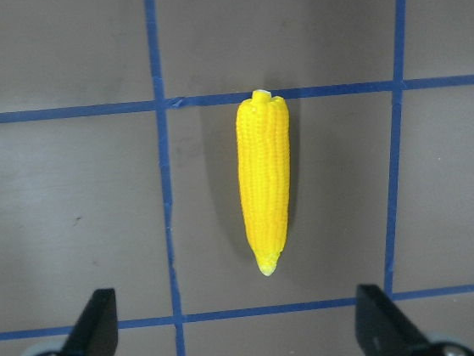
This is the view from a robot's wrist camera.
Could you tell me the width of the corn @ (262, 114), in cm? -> ~4.5 centimeters.
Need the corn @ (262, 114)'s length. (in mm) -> ~186 millimeters.
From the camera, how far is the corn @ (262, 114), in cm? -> ~34.3 centimeters.
